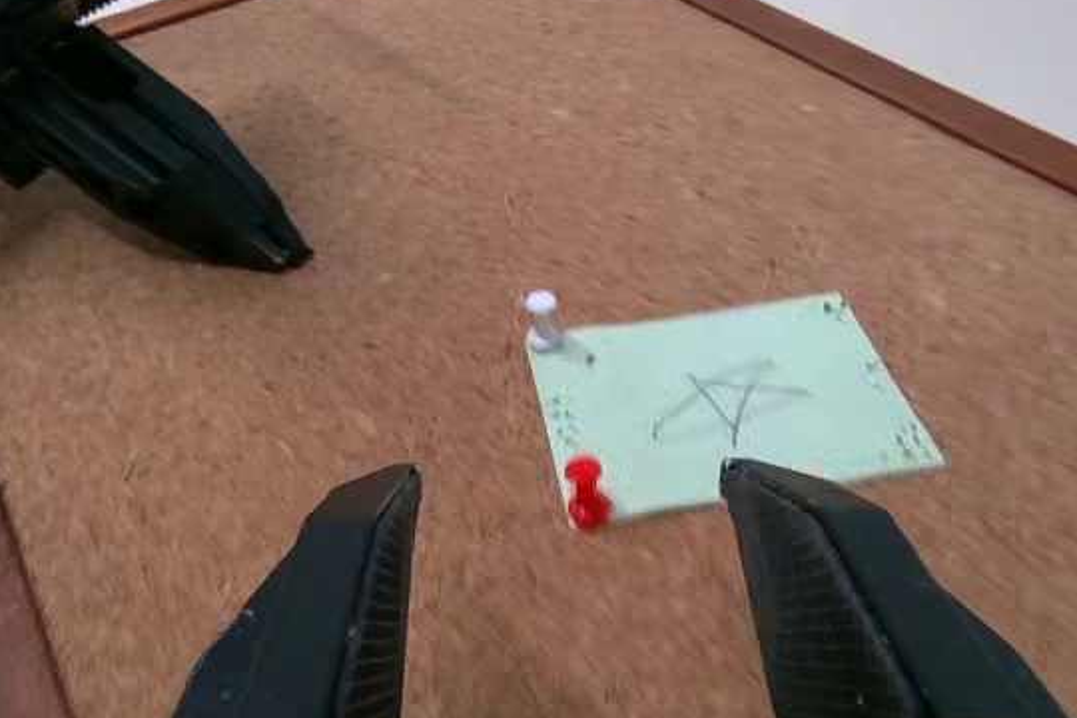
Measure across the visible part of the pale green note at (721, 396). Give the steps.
Actual span ≈ 7.6 cm
Edges: (545, 426), (885, 369)
Span in the image = sqrt((885 - 545)^2 + (426 - 369)^2) = 345 px
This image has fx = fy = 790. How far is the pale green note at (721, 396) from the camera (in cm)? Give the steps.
Distance = focal length * actual span / span in the image = 790 * 7.6 / 345 = 17.4 cm
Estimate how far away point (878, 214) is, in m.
0.20
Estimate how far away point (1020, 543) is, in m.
0.14
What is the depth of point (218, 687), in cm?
6.4
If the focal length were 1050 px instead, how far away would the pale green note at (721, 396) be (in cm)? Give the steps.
Distance = focal length * actual span / span in the image = 1050 * 7.6 / 345 = 23.1 cm
